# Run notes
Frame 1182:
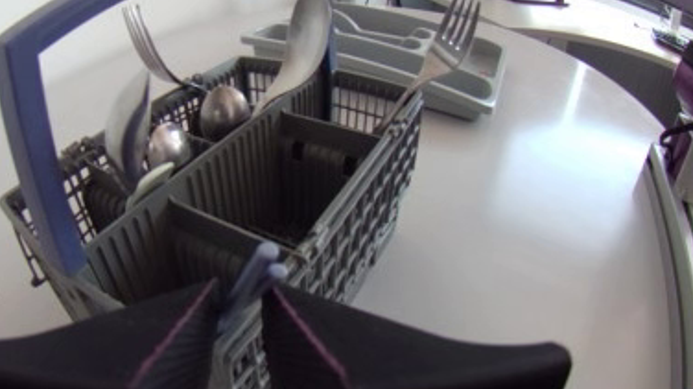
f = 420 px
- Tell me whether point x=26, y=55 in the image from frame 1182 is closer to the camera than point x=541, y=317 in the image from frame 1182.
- Yes
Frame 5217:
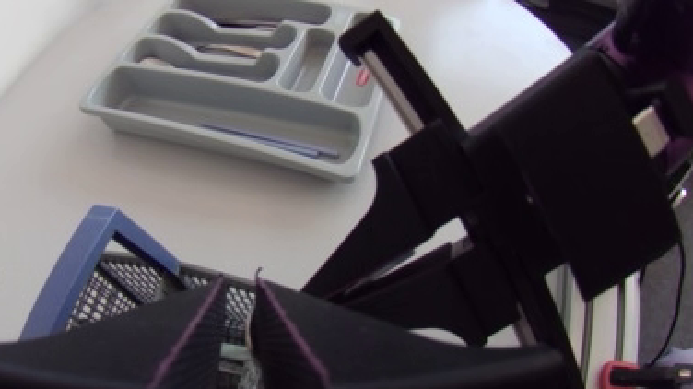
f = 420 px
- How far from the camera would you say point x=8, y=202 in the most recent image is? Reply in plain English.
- The depth is 42.9 cm.
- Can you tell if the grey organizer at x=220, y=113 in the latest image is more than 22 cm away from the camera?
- Yes
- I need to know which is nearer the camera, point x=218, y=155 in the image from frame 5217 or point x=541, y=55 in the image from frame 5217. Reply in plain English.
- Point x=218, y=155 in the image from frame 5217 is in front.
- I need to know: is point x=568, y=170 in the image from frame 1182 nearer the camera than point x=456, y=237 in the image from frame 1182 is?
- No
